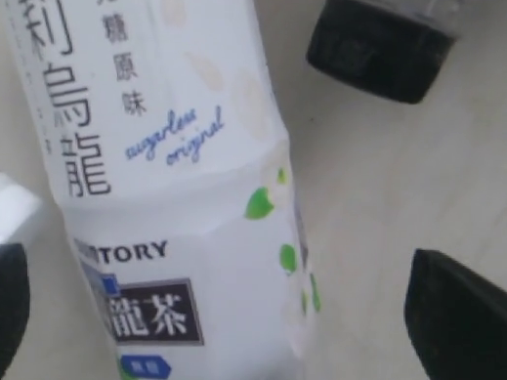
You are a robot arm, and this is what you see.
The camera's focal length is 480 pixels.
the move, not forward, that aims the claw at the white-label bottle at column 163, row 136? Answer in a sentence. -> Slide 13 millimeters to the left and 41 millimeters up.
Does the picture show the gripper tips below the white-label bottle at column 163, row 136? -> Yes.
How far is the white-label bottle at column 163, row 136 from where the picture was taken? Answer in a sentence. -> Its depth is about 96 millimeters.
